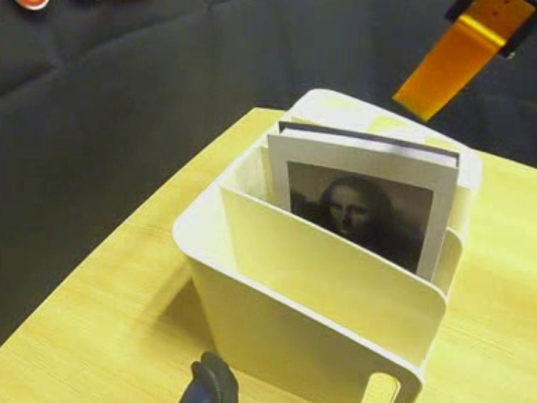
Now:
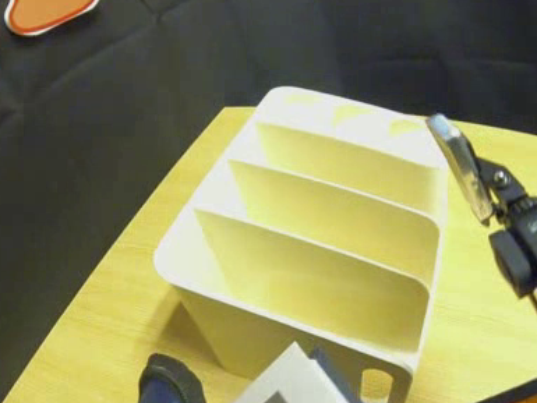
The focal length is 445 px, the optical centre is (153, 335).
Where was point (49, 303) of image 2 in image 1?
[49, 270]
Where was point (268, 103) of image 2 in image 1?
[305, 103]
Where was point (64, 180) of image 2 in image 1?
[89, 146]
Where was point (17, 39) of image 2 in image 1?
out of view
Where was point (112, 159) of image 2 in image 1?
[139, 135]
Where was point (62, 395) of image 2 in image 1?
[47, 365]
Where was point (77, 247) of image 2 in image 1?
[88, 217]
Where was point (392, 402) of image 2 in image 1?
out of view
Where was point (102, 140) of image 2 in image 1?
[134, 114]
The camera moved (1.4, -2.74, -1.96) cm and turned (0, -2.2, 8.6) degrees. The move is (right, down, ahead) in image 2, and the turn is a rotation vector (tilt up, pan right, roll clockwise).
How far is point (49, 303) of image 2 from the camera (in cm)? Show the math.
Same point in image 1: (49, 270)
Lens distortion: too large to triangulate
Depth ≈ 59.1 cm
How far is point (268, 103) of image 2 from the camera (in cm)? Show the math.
Same point in image 1: (305, 103)
Lens distortion: too large to triangulate
Depth ≈ 46.9 cm
